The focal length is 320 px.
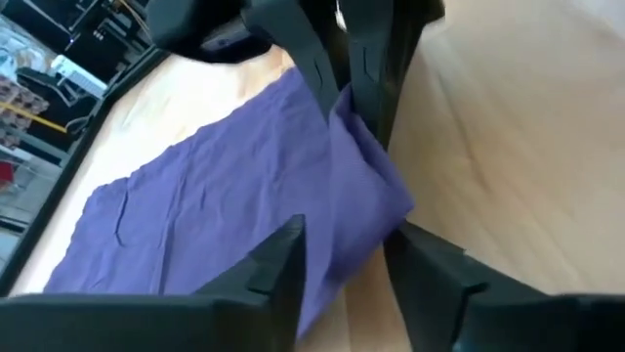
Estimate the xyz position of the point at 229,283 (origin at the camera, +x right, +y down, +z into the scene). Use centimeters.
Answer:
(-1.7, 2.0, 6.2)

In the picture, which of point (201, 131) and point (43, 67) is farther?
point (43, 67)

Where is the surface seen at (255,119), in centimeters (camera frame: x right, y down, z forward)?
(-5.2, -5.2, 27.7)

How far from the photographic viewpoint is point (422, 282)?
0.077 meters

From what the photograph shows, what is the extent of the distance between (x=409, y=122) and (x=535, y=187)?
0.241 ft

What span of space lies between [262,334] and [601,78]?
0.164 metres

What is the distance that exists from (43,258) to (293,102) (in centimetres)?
44.5

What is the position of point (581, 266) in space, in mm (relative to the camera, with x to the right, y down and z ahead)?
(88, 29, 104)

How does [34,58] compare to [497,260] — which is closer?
[497,260]

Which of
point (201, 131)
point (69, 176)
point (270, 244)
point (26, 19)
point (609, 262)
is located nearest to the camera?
point (270, 244)

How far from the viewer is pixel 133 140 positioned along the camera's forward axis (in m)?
0.476

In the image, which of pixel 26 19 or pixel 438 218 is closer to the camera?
pixel 438 218

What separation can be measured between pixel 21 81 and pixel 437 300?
14.092 ft

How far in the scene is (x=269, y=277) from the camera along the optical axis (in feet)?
0.211

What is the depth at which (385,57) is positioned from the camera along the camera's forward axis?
0.114m

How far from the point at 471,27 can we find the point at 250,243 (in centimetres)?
19.0

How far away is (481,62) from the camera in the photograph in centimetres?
17.1

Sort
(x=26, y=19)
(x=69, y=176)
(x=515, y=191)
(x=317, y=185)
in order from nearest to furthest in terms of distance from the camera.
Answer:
(x=515, y=191) < (x=317, y=185) < (x=69, y=176) < (x=26, y=19)

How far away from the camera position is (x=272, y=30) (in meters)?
0.126

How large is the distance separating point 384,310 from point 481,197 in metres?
0.064

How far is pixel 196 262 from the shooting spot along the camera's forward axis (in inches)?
8.84

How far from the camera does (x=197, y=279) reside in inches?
8.46

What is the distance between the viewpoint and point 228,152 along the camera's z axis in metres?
0.278
